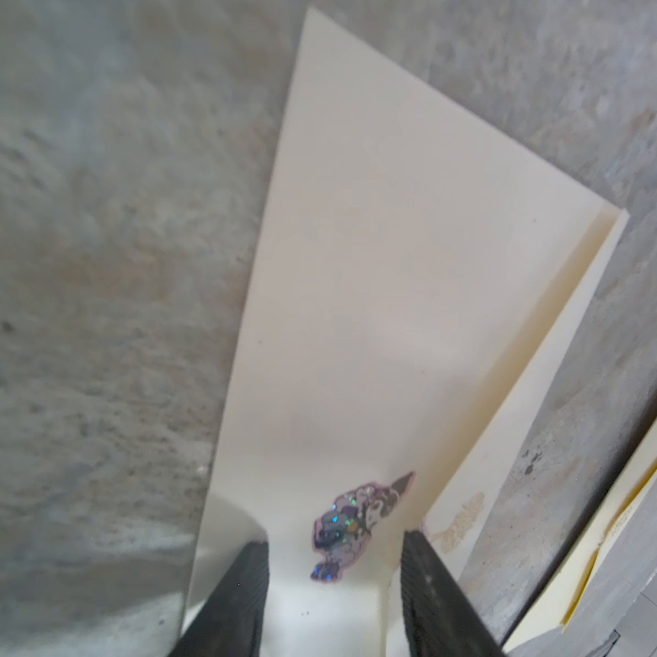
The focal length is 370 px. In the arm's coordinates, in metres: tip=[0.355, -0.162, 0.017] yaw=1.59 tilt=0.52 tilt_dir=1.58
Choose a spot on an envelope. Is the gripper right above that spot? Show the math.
Envelope: pixel (395, 270)
Where the gripper would land: (310, 527)
Offset right in the picture: about 0.023 m
Offset up in the picture: about 0.066 m
Picture right, in the arm's axes = (cos(yaw), sin(yaw)) = (cos(1.59), sin(1.59)) = (-0.019, 1.000)
Picture up, in the arm's axes = (-sin(yaw), cos(yaw)) = (-1.000, -0.019)
Move = offset right * picture right + offset up * picture up = 0.023 * (-0.019, 1.000) + 0.066 * (-1.000, -0.019) = (-0.066, 0.022) m
Target = tip + move = (0.355, -0.162) + (-0.066, 0.022) = (0.289, -0.140) m
Distance to move = sqrt((-0.066)^2 + 0.022^2) = 0.070 m
Lined up (within 0.02 m)? 0.070 >= 0.02, so no
